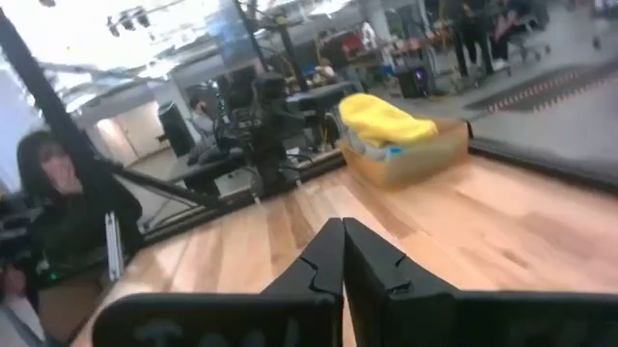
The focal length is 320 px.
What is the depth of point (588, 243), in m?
0.304
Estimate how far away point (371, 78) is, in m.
4.776
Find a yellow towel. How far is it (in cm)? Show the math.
Pixel: (384, 126)
Endpoints: (339, 105), (418, 140)
Size in the image = √((418 − 339)² + (140 − 105)²) = 86 px
Physical size ≈ 16.9 cm
Depth = focal length × physical size / size in the image = 320 × 16.9 / 86 = 62.9 cm
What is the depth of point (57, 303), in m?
0.723
